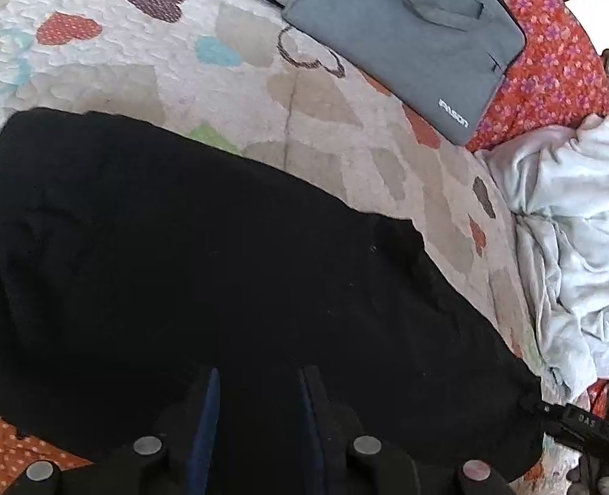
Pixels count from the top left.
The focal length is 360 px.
Input: Is the grey laptop bag located at <407, 0> less than 1.1 m away from where the picture was taken? Write 1 for yes and 0 for no. (Use unknown if it's out of view.)
Output: 1
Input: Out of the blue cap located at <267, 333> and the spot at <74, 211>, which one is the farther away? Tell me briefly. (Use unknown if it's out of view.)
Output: unknown
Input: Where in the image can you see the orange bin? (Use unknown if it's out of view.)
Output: unknown
